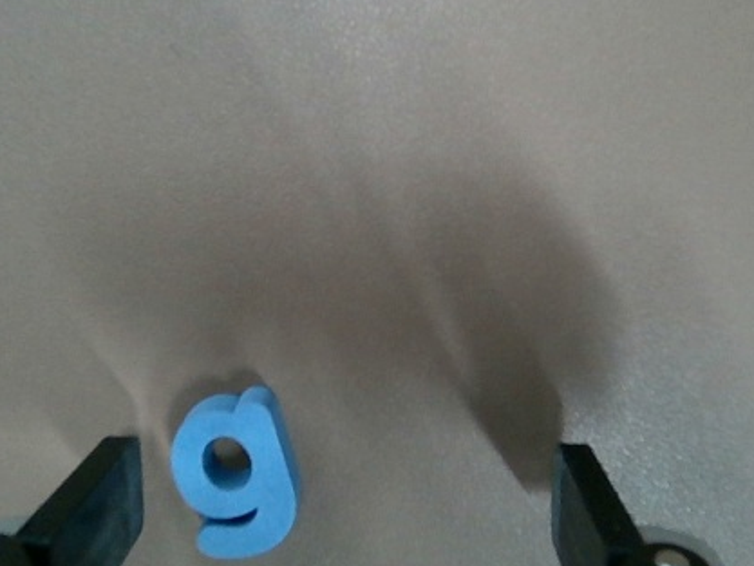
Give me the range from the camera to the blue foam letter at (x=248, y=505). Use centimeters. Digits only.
14.6
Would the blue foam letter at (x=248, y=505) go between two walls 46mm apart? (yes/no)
yes
